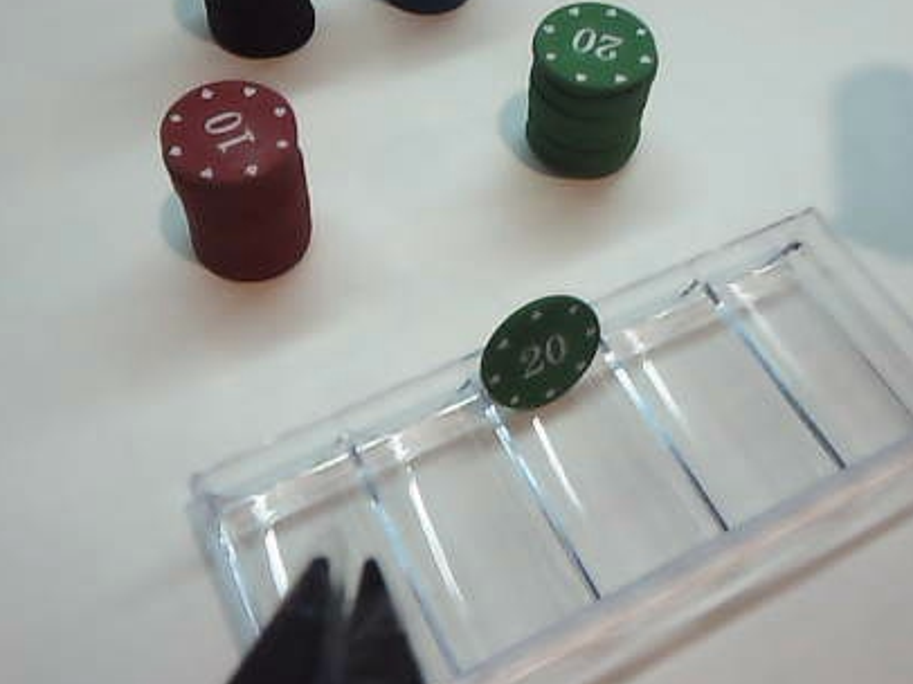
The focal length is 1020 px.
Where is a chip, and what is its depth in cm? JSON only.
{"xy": [543, 347], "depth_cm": 28.7}
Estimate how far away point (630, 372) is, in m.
0.310
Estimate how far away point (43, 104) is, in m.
0.361
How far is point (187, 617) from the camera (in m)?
0.261
